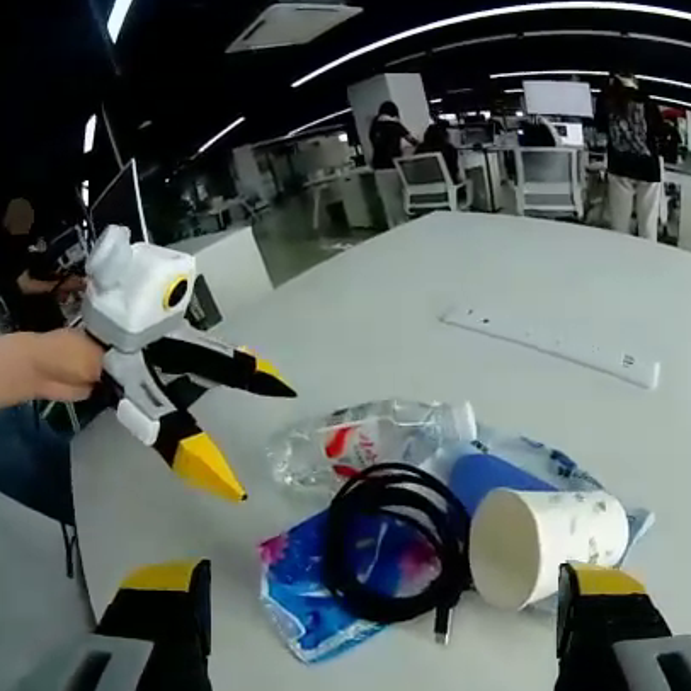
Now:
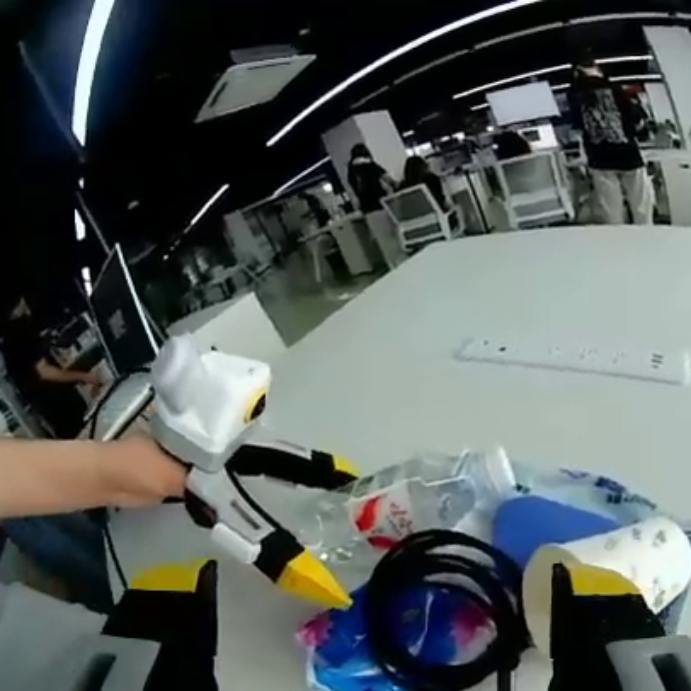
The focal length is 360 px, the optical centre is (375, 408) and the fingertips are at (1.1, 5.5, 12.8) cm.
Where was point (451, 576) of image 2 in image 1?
[408, 509]
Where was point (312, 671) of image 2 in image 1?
[265, 586]
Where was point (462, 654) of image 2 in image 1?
[407, 587]
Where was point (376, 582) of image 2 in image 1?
[336, 509]
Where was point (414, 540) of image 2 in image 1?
[377, 472]
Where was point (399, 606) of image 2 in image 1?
[354, 534]
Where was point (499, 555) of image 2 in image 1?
[452, 499]
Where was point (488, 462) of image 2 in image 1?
[455, 414]
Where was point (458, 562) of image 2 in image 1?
[416, 498]
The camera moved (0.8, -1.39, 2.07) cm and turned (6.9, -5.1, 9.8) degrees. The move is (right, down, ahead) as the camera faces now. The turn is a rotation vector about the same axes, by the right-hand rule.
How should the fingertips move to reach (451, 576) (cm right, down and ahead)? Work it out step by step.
Same point in image 1: (408, 509)
Lens distortion: too large to triangulate
Depth by eye ~ 20.0 cm
Right of the camera ~ 4.6 cm
Down from the camera ~ 10.3 cm
Offset = (right, down, depth) - fingertips = (4.6, 10.3, 20.0) - (1.1, 5.5, 12.8) = (3.5, 4.8, 7.2) cm
Between the fingers? no
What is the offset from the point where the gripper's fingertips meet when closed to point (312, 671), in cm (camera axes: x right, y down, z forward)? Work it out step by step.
Same point in image 1: (265, 586)
Lens distortion: too large to triangulate
Depth by eye ~ 17.9 cm
Right of the camera ~ -4.0 cm
Down from the camera ~ 16.5 cm
Offset = (right, down, depth) - fingertips = (-4.0, 16.5, 17.9) - (1.1, 5.5, 12.8) = (-5.1, 11.0, 5.1) cm
Between the fingers? no
